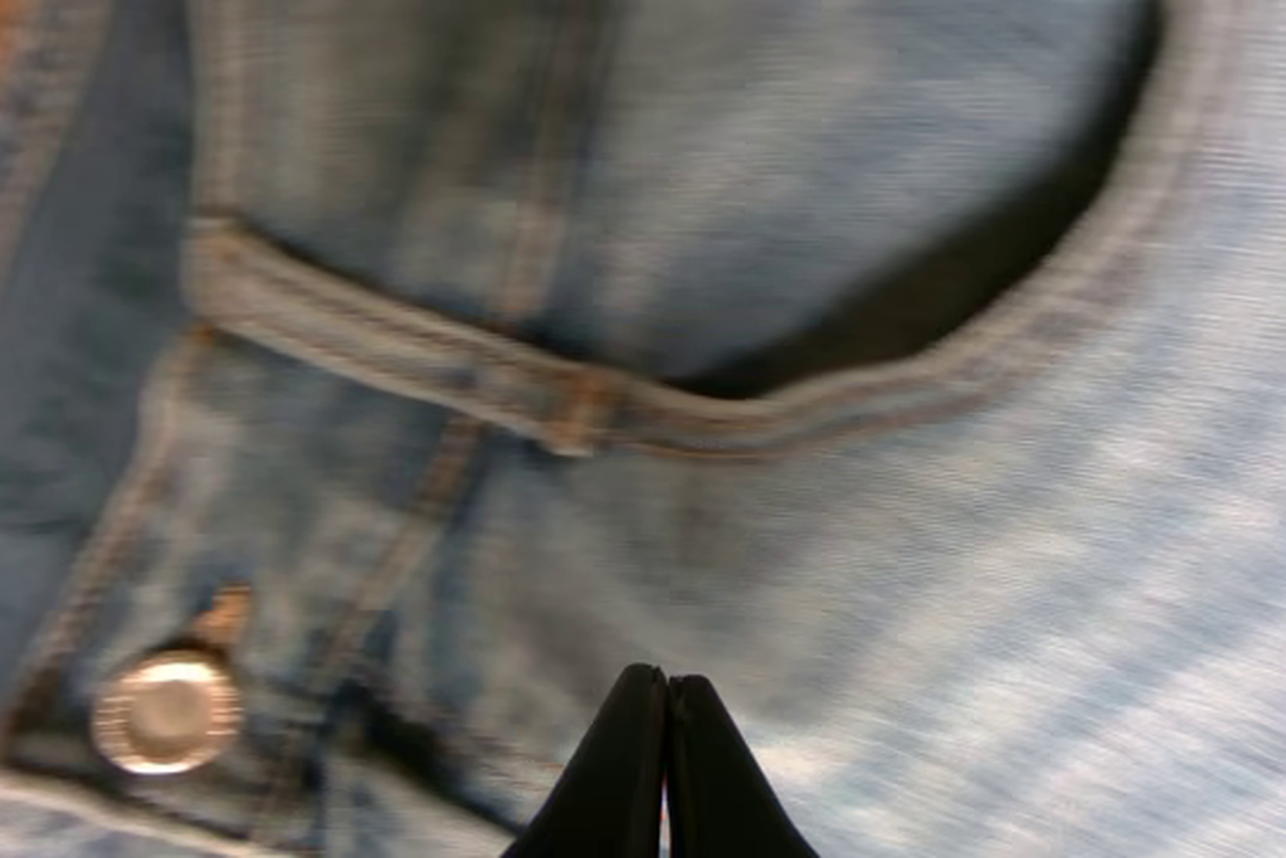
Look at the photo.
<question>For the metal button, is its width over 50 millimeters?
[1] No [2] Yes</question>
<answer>1</answer>
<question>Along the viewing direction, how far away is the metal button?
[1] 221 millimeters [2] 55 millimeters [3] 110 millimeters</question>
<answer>3</answer>
